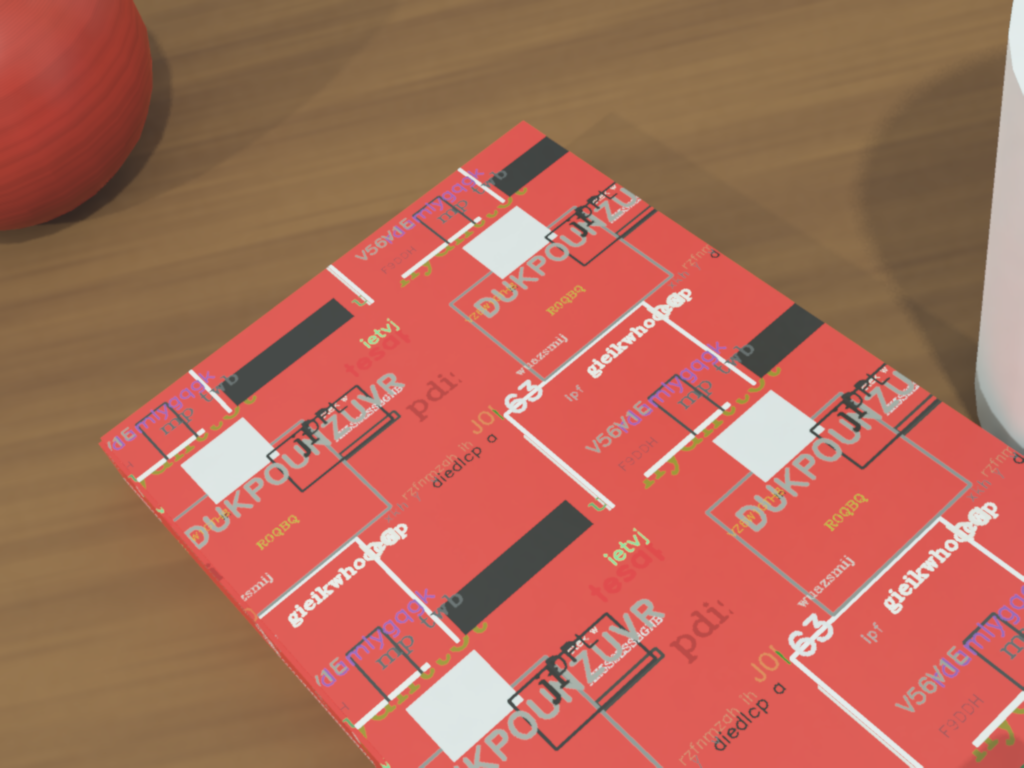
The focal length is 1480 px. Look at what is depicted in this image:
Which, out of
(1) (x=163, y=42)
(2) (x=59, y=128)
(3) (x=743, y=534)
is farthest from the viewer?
(1) (x=163, y=42)

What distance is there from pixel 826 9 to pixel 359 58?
4.86 inches

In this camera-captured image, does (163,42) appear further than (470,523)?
Yes

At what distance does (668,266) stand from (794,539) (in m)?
0.072

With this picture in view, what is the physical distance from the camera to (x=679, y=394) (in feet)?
0.964

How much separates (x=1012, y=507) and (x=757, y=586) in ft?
0.157

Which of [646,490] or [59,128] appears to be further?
[59,128]

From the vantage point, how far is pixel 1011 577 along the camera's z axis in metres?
0.257

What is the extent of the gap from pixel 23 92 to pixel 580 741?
0.193m

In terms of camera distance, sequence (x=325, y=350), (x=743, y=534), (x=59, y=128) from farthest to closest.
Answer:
(x=59, y=128)
(x=325, y=350)
(x=743, y=534)

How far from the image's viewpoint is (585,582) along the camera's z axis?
0.272 m

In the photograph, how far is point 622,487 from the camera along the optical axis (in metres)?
0.283

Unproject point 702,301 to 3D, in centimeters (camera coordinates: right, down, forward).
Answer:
(3.9, -1.7, 30.7)

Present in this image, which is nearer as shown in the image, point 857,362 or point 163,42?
point 857,362

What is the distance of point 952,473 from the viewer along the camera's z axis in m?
0.272

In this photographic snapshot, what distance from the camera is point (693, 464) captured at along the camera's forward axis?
0.283m

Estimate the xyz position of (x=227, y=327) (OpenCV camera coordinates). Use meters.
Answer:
(-0.067, -0.013, 0.350)

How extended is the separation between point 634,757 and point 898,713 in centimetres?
4.5

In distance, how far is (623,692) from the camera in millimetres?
258

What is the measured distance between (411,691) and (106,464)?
105 mm

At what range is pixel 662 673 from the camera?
259mm

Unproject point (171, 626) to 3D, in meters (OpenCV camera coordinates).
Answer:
(-0.070, 0.050, 0.303)

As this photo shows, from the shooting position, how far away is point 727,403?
29.0cm
